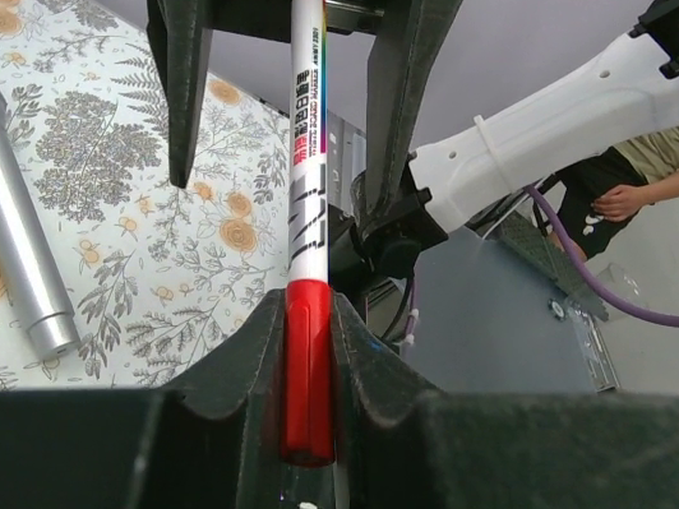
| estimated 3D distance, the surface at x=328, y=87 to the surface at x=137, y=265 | 40.5 cm. |
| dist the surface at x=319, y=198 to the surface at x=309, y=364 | 4.2 cm. |
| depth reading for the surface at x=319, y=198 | 12.8 cm. |
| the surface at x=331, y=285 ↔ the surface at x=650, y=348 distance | 178.5 cm. |
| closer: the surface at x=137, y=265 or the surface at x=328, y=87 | The surface at x=137, y=265. |
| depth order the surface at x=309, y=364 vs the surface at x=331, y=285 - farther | The surface at x=331, y=285. |
